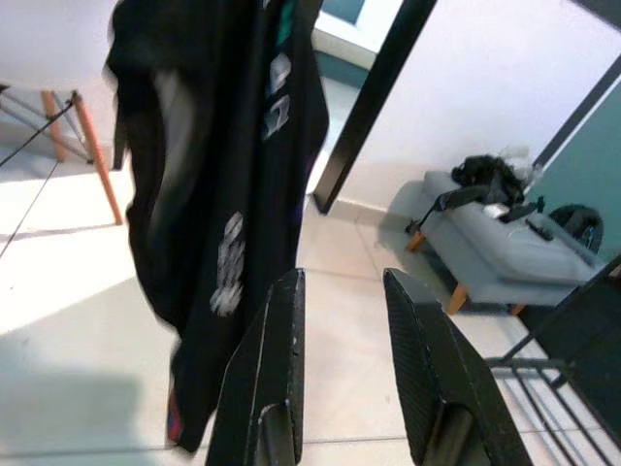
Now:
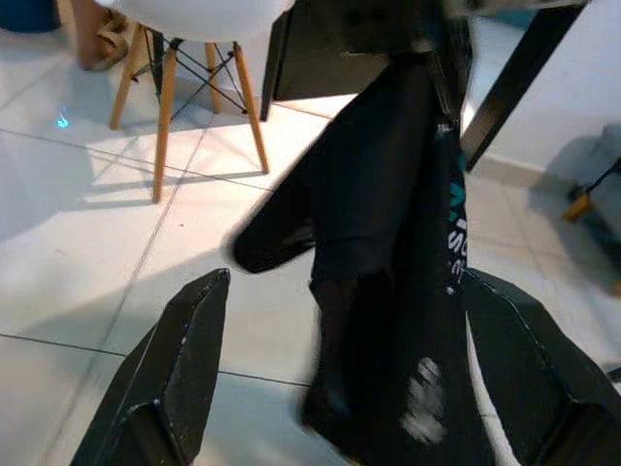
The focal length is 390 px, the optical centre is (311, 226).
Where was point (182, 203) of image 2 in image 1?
[15, 261]
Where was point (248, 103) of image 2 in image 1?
[94, 152]
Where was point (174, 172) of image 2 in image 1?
[6, 227]
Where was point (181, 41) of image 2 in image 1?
[7, 87]
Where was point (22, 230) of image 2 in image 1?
out of view
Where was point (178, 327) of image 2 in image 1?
on the gripper
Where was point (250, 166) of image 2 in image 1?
[101, 218]
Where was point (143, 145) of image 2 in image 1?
out of view
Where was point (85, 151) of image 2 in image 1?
out of view
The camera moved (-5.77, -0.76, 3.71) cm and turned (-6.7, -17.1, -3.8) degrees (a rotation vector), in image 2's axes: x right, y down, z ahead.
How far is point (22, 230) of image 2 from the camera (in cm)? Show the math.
Same point in image 1: out of view, so can't triangulate
Estimated depth: about 86.1 cm
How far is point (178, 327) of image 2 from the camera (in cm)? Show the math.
Same point in image 1: it moves with the camera, so can't triangulate
Estimated depth: about 7.9 cm
